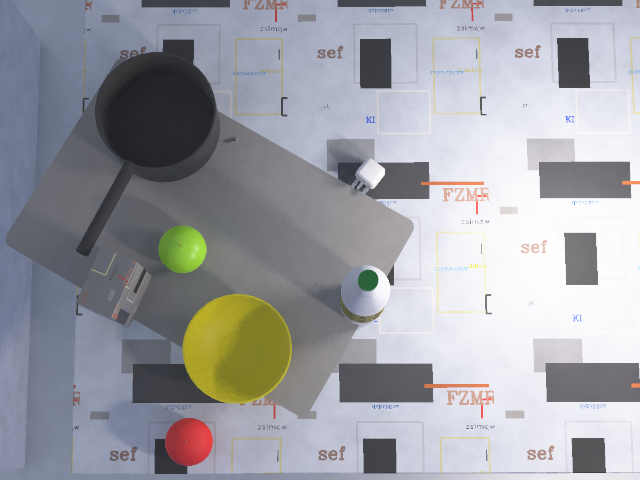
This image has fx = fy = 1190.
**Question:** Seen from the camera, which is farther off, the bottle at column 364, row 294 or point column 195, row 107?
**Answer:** point column 195, row 107

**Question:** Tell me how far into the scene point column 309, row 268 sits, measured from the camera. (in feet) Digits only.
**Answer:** 7

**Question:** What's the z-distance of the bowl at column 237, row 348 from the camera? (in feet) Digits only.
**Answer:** 7

